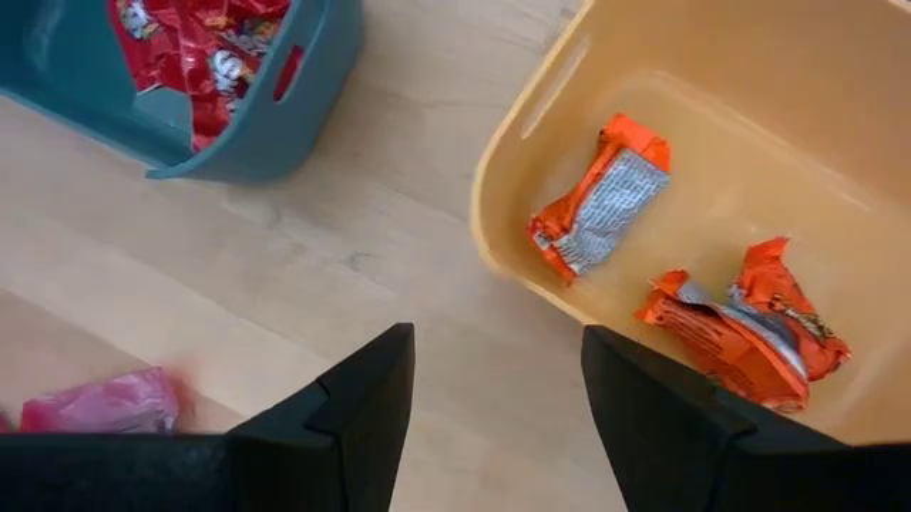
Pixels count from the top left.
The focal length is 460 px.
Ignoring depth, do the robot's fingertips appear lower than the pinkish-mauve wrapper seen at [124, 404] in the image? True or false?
false
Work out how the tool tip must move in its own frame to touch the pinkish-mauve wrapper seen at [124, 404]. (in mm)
left: 189 millimetres, down: 102 millimetres and forward: 104 millimetres
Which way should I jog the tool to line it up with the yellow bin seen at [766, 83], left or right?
right
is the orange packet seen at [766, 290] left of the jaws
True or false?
false
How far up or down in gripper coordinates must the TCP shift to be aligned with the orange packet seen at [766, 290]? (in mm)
down: 24 millimetres
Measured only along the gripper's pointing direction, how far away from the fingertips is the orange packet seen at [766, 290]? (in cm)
~8 centimetres
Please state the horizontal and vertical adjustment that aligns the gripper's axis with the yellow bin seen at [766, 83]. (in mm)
right: 121 millimetres and up: 58 millimetres
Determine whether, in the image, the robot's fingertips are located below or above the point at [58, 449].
above
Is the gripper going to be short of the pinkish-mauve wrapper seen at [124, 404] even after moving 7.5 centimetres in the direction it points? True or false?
true
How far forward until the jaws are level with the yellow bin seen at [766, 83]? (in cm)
~11 centimetres
